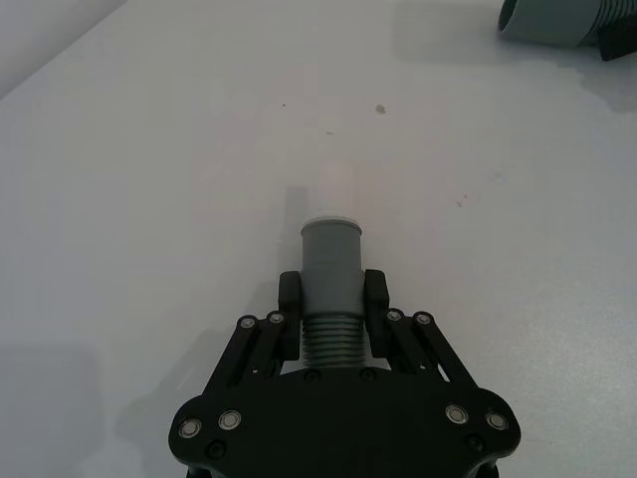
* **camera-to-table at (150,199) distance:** 20.6 centimetres.
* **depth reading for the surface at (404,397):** 10.4 centimetres.
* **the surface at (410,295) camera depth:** 18.3 centimetres.
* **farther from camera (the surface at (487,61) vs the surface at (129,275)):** The surface at (487,61).
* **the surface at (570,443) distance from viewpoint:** 16.1 centimetres.
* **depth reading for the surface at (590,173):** 20.6 centimetres.
